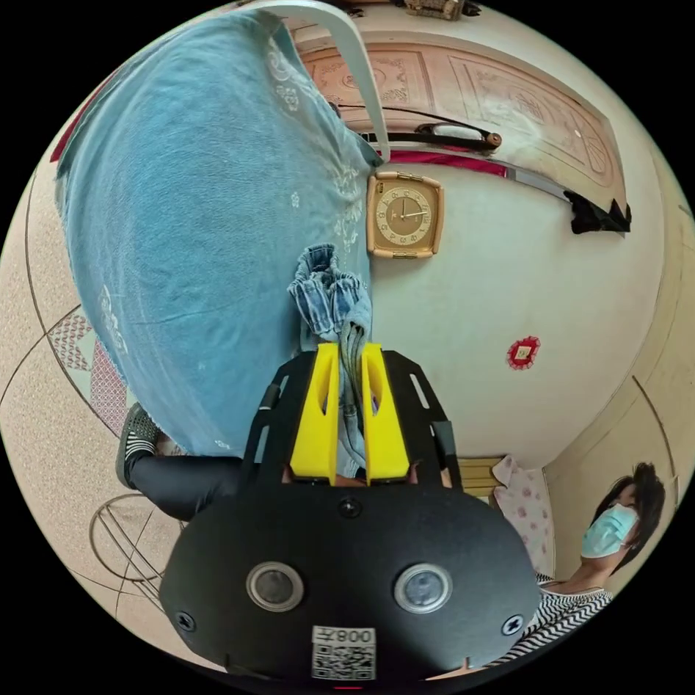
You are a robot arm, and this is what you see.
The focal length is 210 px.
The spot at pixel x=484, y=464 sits 76 inches from the camera.
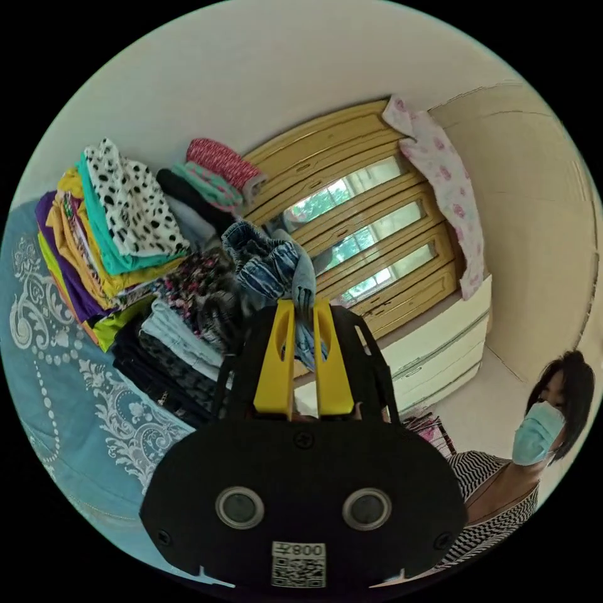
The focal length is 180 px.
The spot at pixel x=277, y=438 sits 2 inches from the camera.
